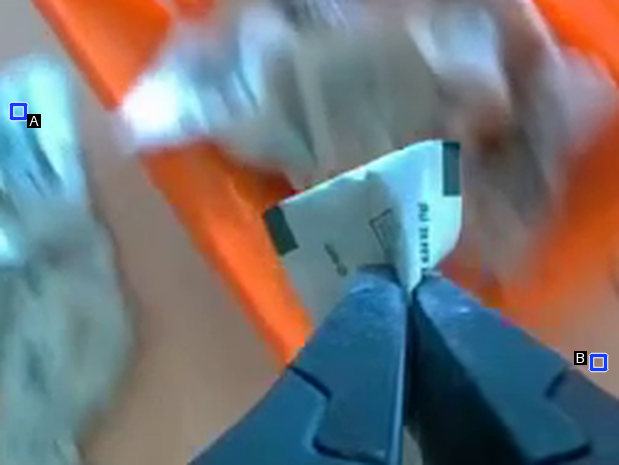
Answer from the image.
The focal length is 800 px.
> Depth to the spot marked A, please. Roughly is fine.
approximately 0.25m
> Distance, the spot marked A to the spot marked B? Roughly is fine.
approximately 0.19m
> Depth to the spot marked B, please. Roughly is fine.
approximately 0.20m
